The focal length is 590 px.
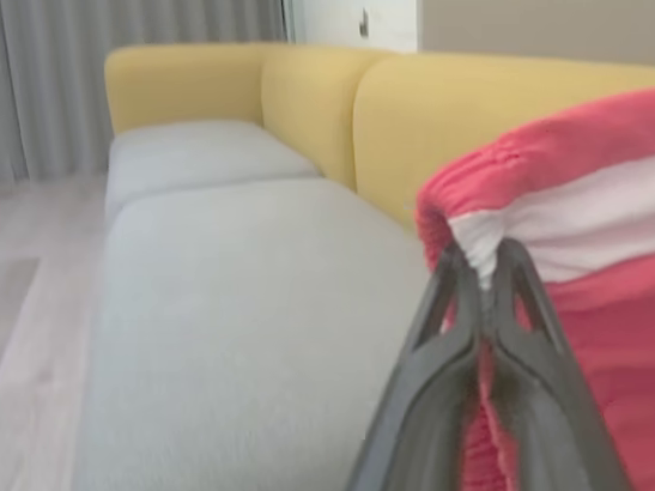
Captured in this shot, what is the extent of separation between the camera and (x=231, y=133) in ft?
7.881

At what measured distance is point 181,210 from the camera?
1.390 meters

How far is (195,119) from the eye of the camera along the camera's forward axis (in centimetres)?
284.0

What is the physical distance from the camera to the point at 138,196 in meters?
1.632

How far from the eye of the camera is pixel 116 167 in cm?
214.2

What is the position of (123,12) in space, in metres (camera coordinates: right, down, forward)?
(-1.086, -1.279, 3.460)

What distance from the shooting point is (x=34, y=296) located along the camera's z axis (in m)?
1.999

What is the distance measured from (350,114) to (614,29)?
0.819 meters

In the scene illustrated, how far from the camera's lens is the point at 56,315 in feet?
6.060

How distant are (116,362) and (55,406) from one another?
0.684m

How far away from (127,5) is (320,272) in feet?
9.942

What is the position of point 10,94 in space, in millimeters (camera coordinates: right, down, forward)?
(-1612, -799, 3449)

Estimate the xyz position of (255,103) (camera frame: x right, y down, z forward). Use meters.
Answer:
(-0.317, -0.656, 2.816)

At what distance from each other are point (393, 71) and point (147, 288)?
75.9 centimetres

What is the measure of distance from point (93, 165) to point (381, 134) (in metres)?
2.651

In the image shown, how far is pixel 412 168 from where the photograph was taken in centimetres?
126.0

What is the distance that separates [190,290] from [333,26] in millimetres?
2018

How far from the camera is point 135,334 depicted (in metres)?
0.870
